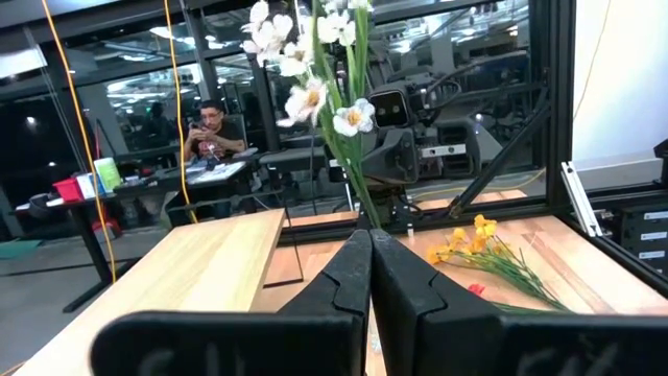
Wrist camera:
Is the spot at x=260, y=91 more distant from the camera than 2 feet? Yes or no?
yes
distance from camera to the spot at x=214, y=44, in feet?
11.0
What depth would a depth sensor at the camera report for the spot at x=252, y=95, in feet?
11.4
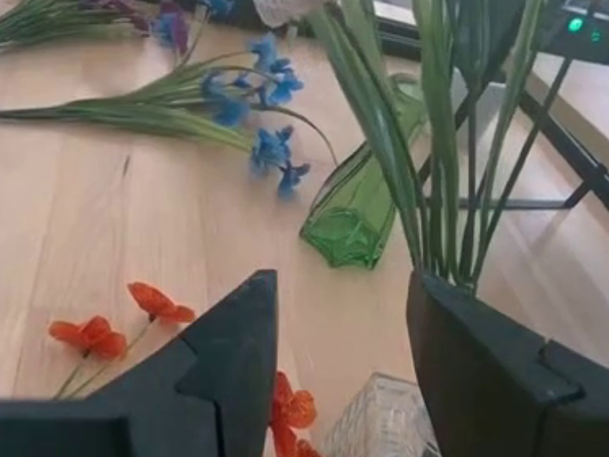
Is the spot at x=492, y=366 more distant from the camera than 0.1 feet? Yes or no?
yes
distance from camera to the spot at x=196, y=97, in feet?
1.4
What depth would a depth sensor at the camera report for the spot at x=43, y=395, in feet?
0.8
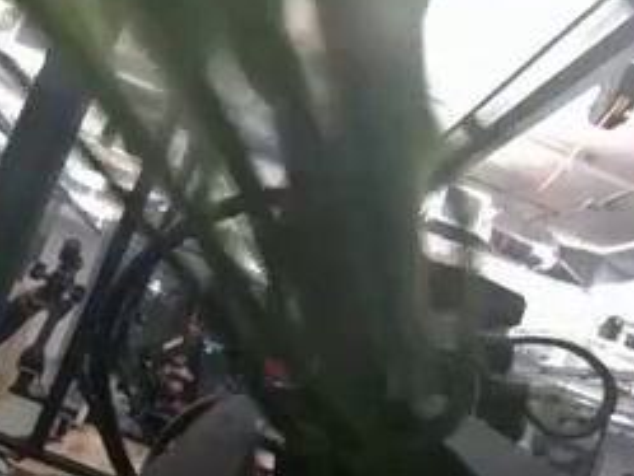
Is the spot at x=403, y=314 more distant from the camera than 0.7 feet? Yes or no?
no
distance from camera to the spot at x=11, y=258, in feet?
1.8
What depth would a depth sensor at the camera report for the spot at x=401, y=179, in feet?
0.3
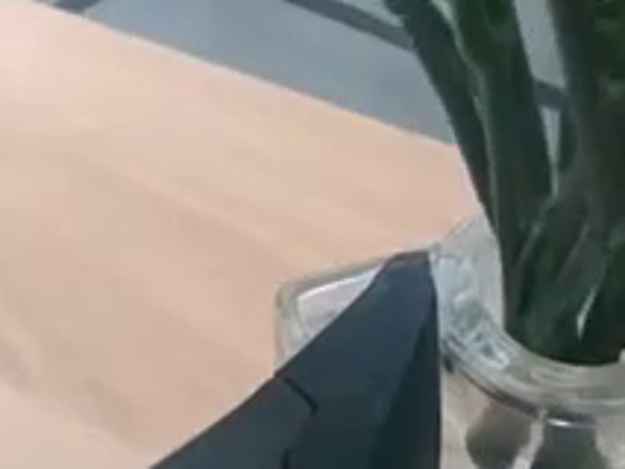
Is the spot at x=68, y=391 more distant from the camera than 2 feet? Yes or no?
no
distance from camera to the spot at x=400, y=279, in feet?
0.3
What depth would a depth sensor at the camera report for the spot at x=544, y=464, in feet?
0.4
